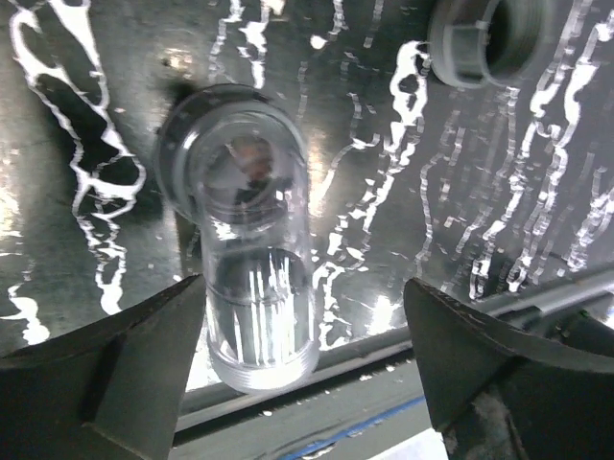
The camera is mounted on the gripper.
- Camera-to-pixel (175, 76) range? Use centimeters.
- about 15.0 cm
- Please estimate how far pixel (459, 193) lies from pixel (568, 365). Use centimeters.
- about 22.1 cm
- Answer this for the image: pixel (17, 311) closer to the camera than pixel (568, 365)?
- no
- Identify whichever of pixel (481, 303) and pixel (70, 346) lies farther from the camera.
- pixel (481, 303)
- What distance is pixel (503, 301) from the camera at? Use centimeters.
- about 37.2 cm
- Distance of pixel (459, 193) from camera < 20 cm?
- no
- I want to know how far pixel (70, 346) is from pixel (17, 311). Use centimeters.
- about 11.4 cm
